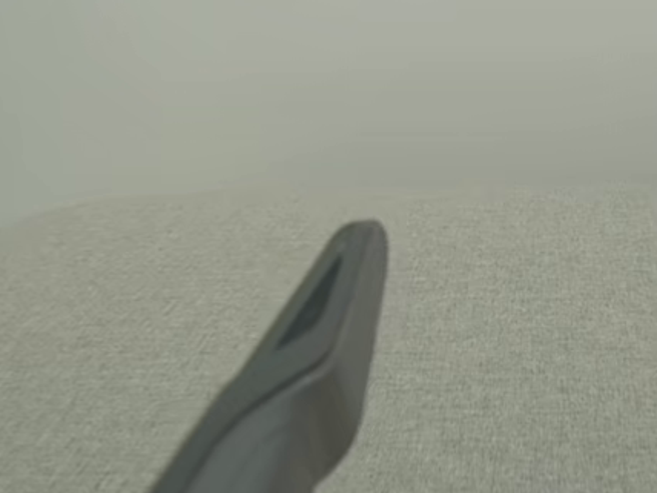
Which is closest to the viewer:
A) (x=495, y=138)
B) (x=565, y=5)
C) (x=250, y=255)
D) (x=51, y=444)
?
(x=51, y=444)

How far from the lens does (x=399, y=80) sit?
738 millimetres

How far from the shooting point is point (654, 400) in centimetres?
25.7

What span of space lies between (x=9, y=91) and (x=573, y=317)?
743mm

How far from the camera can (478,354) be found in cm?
30.3

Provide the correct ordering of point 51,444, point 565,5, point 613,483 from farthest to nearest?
point 565,5 → point 51,444 → point 613,483

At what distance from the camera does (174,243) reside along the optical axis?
0.45m

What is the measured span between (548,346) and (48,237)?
0.32 metres

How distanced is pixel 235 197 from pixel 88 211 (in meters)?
0.09

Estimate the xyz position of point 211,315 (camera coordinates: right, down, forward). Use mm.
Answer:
(-50, 30, 373)

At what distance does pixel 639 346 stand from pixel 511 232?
11.8 centimetres

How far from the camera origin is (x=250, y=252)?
0.42 meters

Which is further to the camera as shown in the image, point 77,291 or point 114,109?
point 114,109

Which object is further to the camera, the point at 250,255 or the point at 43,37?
the point at 43,37

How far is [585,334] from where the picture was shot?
0.30 metres

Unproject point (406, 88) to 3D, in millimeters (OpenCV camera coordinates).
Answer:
(74, -156, 741)

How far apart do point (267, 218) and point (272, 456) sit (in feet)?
1.26

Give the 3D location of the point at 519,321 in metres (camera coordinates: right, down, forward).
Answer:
(0.080, 0.032, 0.316)

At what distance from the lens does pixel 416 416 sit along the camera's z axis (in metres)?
0.28

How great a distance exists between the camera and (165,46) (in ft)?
2.63

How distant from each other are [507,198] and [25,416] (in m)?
0.25

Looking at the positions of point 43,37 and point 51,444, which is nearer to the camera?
point 51,444

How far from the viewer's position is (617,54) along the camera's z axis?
654 mm
